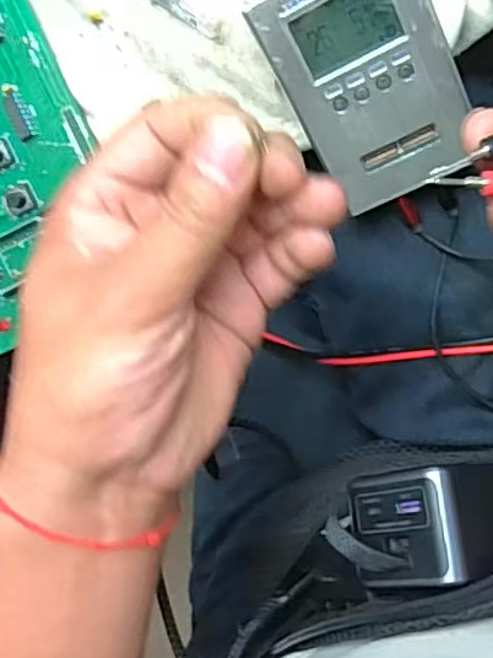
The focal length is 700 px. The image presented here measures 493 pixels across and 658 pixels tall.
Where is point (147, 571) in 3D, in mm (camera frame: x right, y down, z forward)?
(-36, 88, 260)

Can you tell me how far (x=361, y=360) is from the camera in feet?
1.307

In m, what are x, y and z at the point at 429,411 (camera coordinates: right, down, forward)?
(0.099, 0.045, 0.374)

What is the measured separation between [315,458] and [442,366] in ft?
0.347

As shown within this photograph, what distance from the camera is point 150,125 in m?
0.228

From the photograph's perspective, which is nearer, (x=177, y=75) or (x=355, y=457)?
(x=177, y=75)

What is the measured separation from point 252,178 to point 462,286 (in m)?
0.177

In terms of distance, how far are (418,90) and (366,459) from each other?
0.200 metres

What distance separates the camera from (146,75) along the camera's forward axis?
0.317 meters

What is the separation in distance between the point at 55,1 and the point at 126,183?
0.447ft

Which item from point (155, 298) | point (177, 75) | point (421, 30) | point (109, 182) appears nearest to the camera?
point (155, 298)

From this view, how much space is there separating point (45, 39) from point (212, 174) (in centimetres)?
15.7

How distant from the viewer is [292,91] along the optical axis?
296mm

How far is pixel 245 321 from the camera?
255 mm

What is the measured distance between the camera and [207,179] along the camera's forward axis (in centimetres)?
20.9

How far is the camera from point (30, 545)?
0.231 meters

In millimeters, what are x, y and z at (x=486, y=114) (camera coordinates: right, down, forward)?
(75, -67, 215)

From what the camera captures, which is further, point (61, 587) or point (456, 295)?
point (456, 295)

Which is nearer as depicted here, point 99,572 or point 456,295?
point 99,572

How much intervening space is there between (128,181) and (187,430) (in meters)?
0.084

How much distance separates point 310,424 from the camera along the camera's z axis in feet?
1.432

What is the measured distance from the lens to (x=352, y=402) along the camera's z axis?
42.3cm

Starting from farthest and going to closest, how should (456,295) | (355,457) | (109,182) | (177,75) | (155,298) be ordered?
(355,457) → (456,295) → (177,75) → (109,182) → (155,298)
